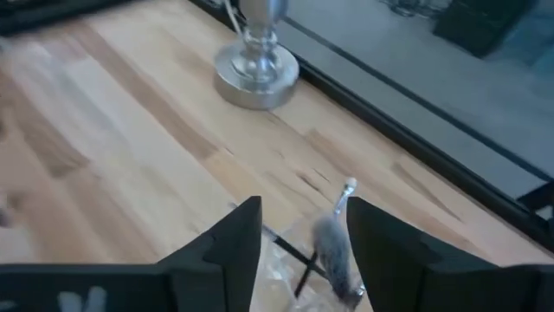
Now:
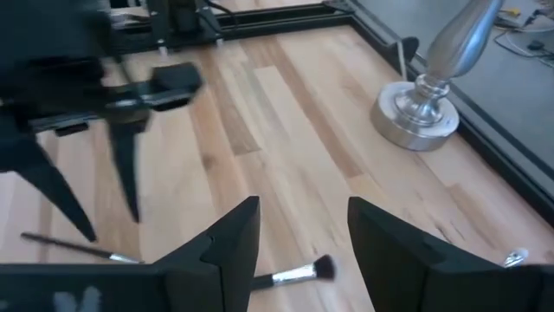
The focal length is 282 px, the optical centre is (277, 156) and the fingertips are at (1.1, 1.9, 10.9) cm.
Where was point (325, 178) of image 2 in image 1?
[177, 169]
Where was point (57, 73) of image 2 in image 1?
out of view
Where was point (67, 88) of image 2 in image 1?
out of view
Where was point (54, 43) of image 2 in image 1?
out of view
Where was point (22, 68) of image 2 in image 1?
out of view
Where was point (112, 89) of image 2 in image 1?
out of view
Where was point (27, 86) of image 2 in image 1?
out of view
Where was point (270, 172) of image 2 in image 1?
[107, 185]
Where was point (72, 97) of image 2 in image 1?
out of view
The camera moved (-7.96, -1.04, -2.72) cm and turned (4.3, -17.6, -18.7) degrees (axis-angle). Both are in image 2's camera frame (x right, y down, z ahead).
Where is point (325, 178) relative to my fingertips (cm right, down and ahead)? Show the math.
In image 1: (177, 169)
Lens distortion: small
Corrected for the turn = (177, 169) rotated by (-4.3, 17.6, 18.7) degrees = (264, 171)
Parallax in x = 264 - 325 = -61 px
Pixels from centre = 264 - 277 = -13 px
Depth = (focal length × move right - pixels from centre × move ahead) / parallax = (282 × (-7.96) - (-13) × (-2.72)) / (-61) = (-2244.72 - 35.36) / (-61) = -2280.08 / (-61) = 37.4 cm
Right of the camera = (x - centre x) × depth / focal length = (325 - 277) × 37.4 / 282 = 6.4 cm
Down from the camera = (y - centre y) × depth / focal length = (178 - 156) × 37.4 / 282 = 2.9 cm
From the fingertips = (right, down, depth) - fingertips = (6.4, 2.9, 37.4) - (1.1, 1.9, 10.9) = (5.3, 1.0, 26.5) cm
Would the fingertips close on that exact spot? no
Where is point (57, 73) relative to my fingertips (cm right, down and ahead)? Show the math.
In image 1: out of view, so can't triangulate
Depth ≈ 16.7 cm
Right of the camera ≈ -13.2 cm
Down from the camera ≈ -5.0 cm
From the fingertips = (right, down, depth) - fingertips = (-13.2, -5.0, 16.7) - (1.1, 1.9, 10.9) = (-14.3, -6.9, 5.8) cm
Would the fingertips close on that exact spot? no
